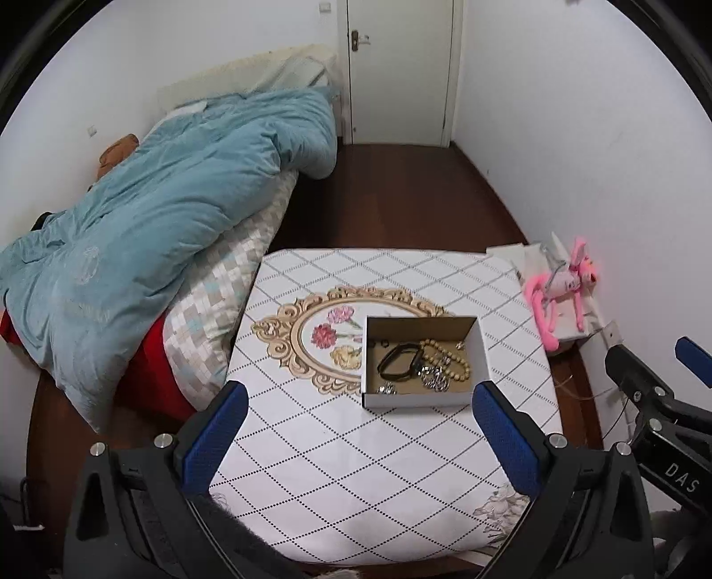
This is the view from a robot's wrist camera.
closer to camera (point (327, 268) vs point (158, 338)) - point (158, 338)
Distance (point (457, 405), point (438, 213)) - 129 centimetres
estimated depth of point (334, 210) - 146 centimetres
